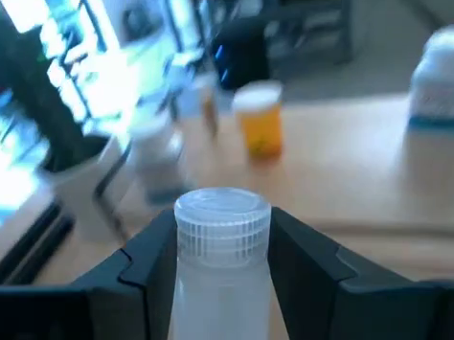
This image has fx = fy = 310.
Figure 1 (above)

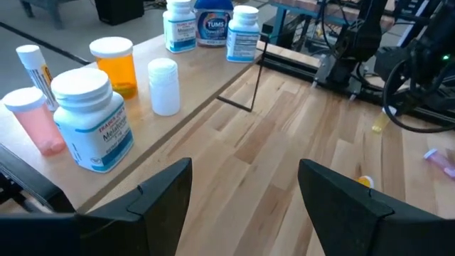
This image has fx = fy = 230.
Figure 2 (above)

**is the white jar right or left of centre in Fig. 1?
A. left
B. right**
B.

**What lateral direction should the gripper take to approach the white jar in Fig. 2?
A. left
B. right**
A.

